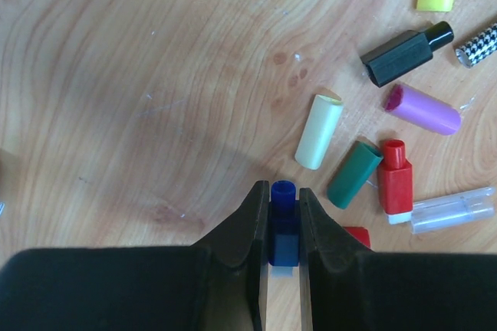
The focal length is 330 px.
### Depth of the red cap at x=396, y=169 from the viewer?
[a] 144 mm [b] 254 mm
[a] 144 mm

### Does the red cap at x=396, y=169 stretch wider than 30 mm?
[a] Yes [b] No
[b] No

